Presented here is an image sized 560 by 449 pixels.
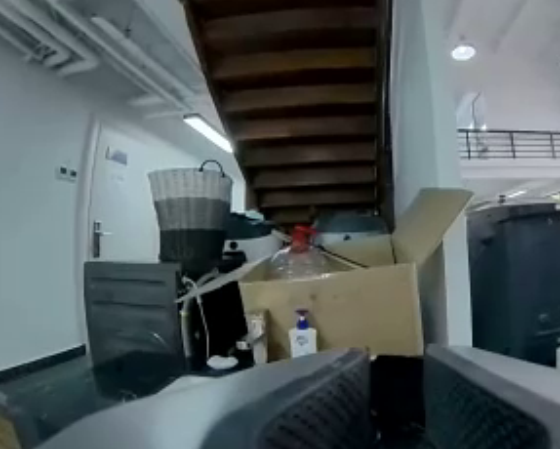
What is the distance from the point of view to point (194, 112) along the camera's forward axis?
328.9 centimetres

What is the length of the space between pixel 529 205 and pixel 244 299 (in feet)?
3.650

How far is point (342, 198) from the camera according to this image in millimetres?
2879

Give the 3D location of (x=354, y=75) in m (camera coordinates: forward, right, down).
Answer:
(1.916, 0.468, -1.072)

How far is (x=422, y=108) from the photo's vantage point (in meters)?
1.187

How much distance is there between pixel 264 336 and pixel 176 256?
0.744 metres

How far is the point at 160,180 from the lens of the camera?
4.763ft

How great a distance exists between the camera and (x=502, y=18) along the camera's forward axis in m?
1.583

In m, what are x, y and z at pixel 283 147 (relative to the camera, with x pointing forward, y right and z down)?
(2.621, 0.015, -0.676)

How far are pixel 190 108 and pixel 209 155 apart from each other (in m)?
1.137

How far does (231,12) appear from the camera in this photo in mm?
1799

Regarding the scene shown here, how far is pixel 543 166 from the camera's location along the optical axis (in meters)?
3.248

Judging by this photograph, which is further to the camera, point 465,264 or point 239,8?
point 239,8

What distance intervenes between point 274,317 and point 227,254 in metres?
1.162

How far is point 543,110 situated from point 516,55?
4.477 ft

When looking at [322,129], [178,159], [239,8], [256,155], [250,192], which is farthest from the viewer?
[178,159]

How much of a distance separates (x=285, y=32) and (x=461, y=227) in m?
1.643

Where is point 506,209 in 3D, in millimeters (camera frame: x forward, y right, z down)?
(929, 883, -50)

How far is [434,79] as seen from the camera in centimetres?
101.0

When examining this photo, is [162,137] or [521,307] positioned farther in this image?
[162,137]

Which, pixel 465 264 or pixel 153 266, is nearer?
pixel 465 264

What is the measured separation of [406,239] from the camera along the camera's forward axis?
1.014 m

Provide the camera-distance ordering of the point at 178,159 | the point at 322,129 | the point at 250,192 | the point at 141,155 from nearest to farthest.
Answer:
the point at 322,129 → the point at 250,192 → the point at 141,155 → the point at 178,159
